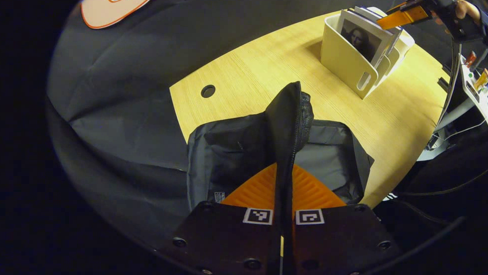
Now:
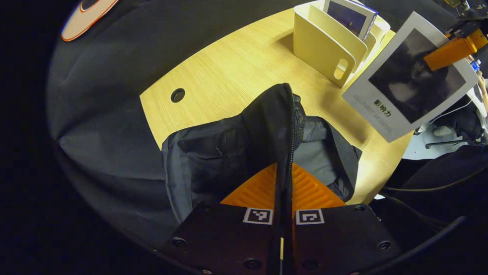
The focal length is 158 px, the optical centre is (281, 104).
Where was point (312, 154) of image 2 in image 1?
[330, 158]
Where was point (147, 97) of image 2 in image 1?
[177, 90]
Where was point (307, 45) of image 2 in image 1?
[334, 55]
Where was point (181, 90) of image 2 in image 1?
[211, 87]
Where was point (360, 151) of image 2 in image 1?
[372, 159]
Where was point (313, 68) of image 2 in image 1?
[338, 78]
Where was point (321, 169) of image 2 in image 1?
[334, 172]
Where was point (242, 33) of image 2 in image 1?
[272, 37]
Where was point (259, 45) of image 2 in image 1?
[289, 50]
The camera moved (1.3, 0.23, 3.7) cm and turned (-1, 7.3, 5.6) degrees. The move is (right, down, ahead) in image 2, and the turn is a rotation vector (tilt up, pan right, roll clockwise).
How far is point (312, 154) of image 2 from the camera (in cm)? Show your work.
Match in image 1: (330, 158)
Lens distortion: too large to triangulate
Estimated depth ~ 36.5 cm
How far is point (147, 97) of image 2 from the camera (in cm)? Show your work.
Match in image 1: (177, 90)
Lens distortion: too large to triangulate
Estimated depth ~ 45.5 cm
